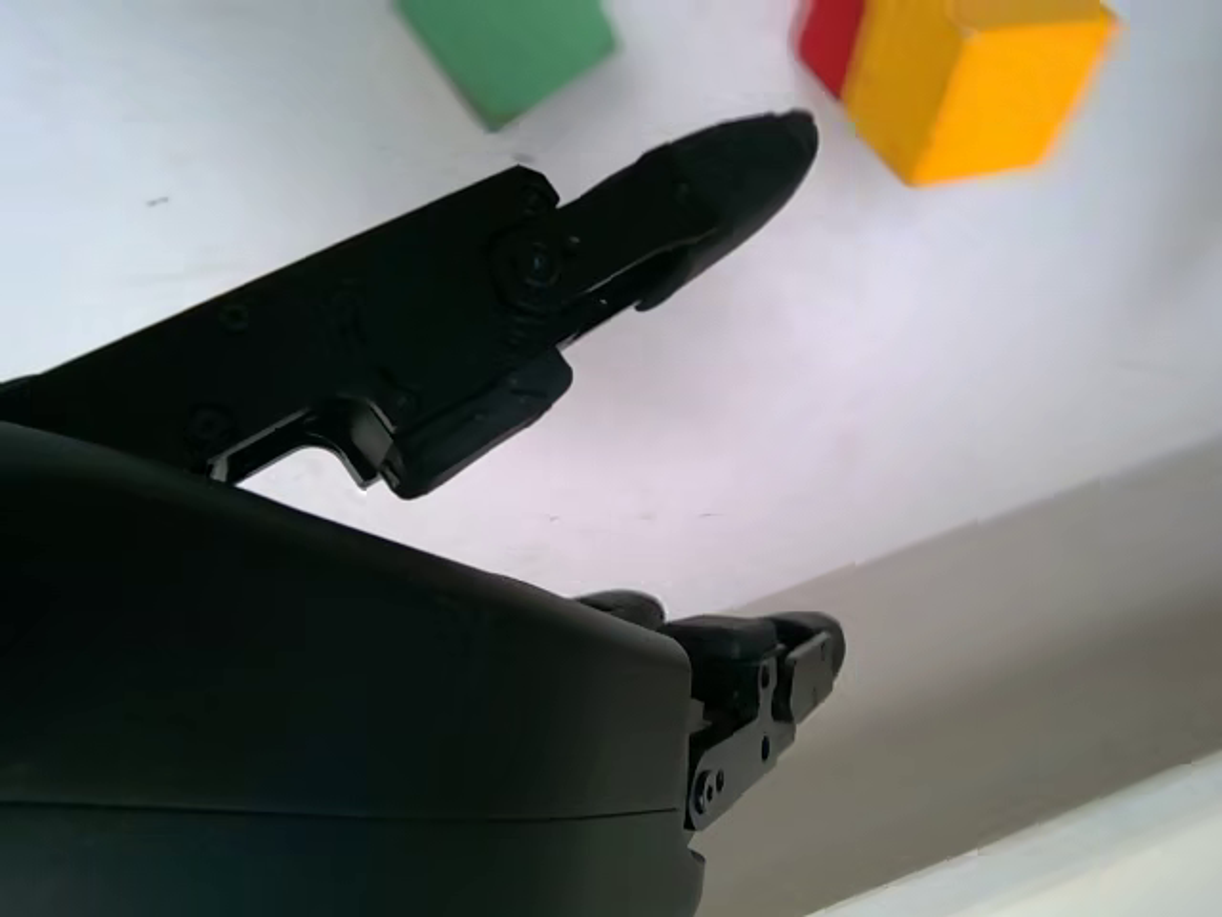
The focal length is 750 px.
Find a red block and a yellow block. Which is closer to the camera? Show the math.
Red block: at (816, 52), depth ≈ 27.1 cm
Yellow block: at (965, 86), depth ≈ 20.5 cm
Comparison: 20.5 < 27.1
Closer to the camera: yellow block
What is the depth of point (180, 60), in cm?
23.2
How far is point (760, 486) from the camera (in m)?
0.551
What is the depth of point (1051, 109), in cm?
21.9
